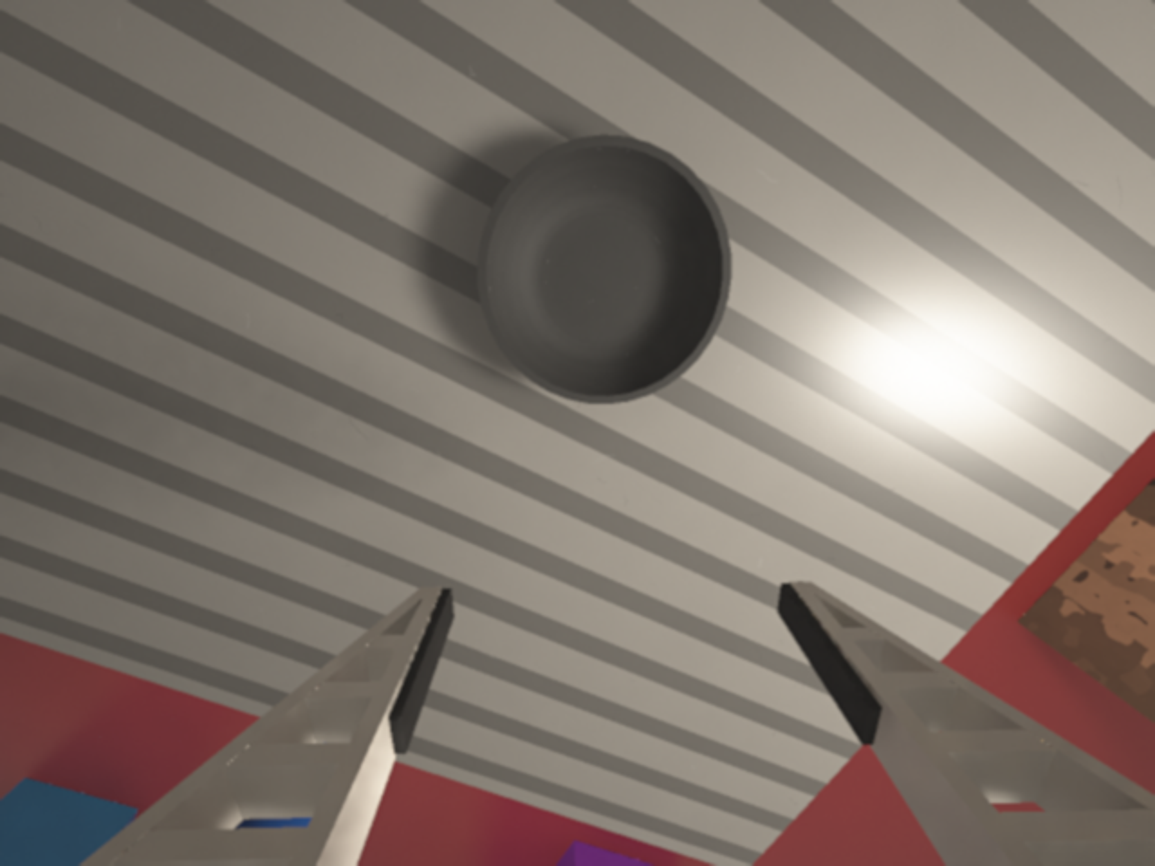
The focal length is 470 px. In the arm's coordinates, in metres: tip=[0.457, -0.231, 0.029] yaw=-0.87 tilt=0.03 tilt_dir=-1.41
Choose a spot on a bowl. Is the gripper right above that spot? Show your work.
Bowl: at (603, 269)
Spot straight below the gripper: (590, 457)
Error right in the picture: about 0.004 m
Error up in the picture: about 0.074 m
Picture right, in the arm's axes = (cos(yaw), sin(yaw)) = (cos(-0.87), sin(-0.87)) = (0.645, -0.764)
Picture up, in the arm's axes = (-sin(yaw), cos(yaw)) = (0.764, 0.645)
Move = error right * picture right + error up * picture up = 0.004 * (0.645, -0.764) + 0.074 * (0.764, 0.645) = (0.059, 0.045) m
Goal = tip + move = (0.457, -0.231) + (0.059, 0.045) = (0.516, -0.186) m
Length of the move = sqrt(0.059^2 + 0.045^2) = 0.074 m
Lined up (within 0.02 m)? 0.074 >= 0.02, so no
